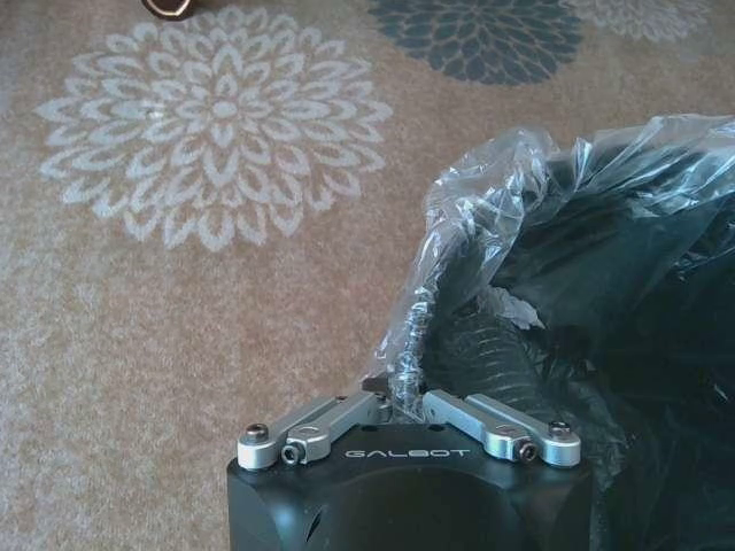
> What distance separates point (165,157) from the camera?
56.2 centimetres
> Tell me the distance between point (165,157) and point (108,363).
26.4 centimetres
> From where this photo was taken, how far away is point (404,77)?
68.1 centimetres
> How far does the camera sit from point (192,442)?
42.0 centimetres
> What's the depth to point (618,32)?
79.8 centimetres
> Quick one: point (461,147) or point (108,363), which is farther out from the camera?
Point (461,147)
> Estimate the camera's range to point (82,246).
49.6 centimetres
